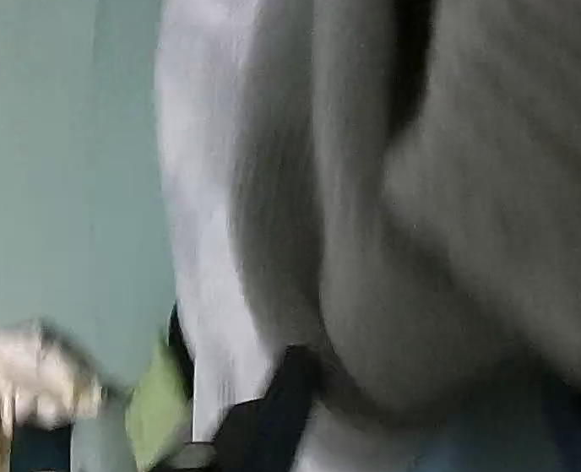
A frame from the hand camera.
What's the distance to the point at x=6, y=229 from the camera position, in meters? 0.582 m
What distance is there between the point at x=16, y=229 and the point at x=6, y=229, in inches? 0.6 in
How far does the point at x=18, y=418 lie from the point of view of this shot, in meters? 0.723 m
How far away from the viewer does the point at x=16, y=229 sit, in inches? 23.0 in
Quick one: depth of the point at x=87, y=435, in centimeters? 71.9 cm
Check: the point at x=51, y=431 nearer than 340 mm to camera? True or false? False
